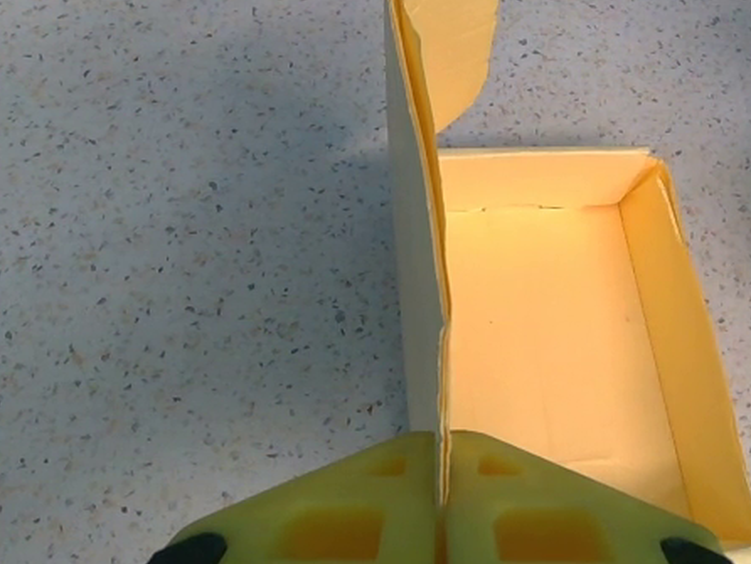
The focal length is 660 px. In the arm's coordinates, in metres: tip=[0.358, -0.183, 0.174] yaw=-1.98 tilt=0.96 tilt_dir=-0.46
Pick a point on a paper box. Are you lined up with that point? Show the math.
Paper box: pixel (558, 332)
Spot straight below the gripper: (405, 531)
Gap right in the picture ≈ 0.060 m
Gap up in the picture ≈ 0.075 m
Picture right, in the arm's axes = (cos(yaw), sin(yaw)) = (cos(-1.98), sin(-1.98)) = (-0.398, -0.917)
Picture up, in the arm's axes = (-sin(yaw), cos(yaw)) = (0.917, -0.398)
Move = gap right × picture right + gap up × picture up = 0.060 × (-0.398, -0.917) + 0.075 × (0.917, -0.398) = (0.045, -0.085) m
Target = tip + move = (0.358, -0.183) + (0.045, -0.085) = (0.403, -0.268) m
Distance to move = √(0.045² + (-0.085)²) = 0.096 m
Lined up (within 0.02 m)? 0.096 ≥ 0.02, so no
